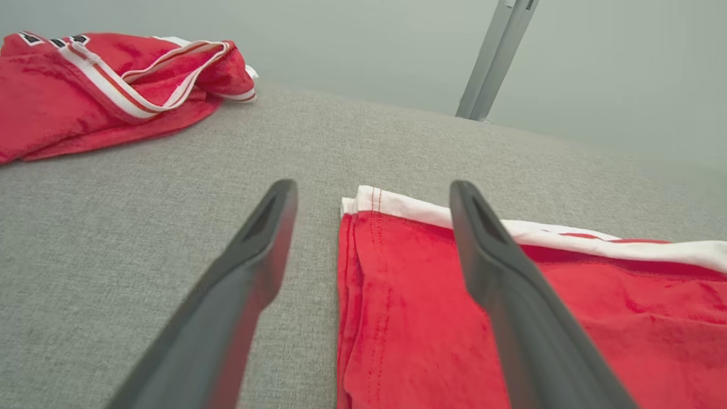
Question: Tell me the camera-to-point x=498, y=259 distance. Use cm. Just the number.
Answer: 8.4

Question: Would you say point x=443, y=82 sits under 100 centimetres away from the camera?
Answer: Yep

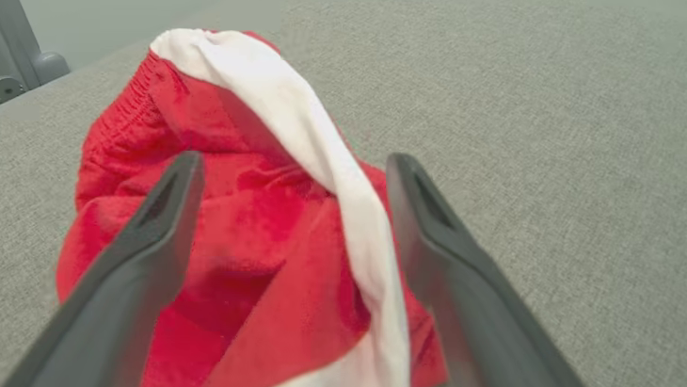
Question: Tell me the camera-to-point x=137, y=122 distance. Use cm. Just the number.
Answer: 16.9

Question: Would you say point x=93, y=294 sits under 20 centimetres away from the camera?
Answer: Yep

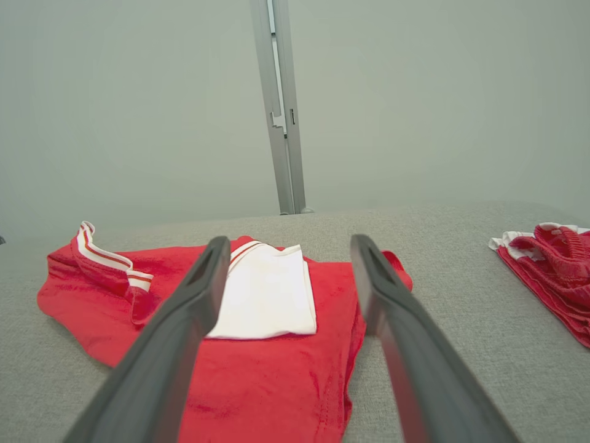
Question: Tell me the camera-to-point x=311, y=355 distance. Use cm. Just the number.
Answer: 23.5

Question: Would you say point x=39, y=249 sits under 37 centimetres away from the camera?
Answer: Nope

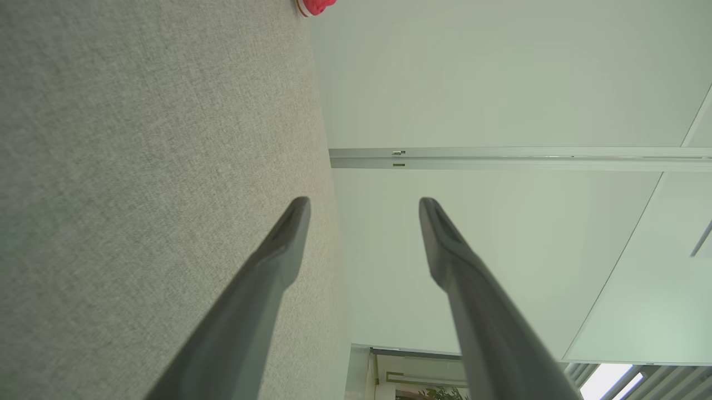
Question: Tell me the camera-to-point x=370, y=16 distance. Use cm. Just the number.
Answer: 56.4

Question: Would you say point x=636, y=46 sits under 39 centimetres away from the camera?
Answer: Nope

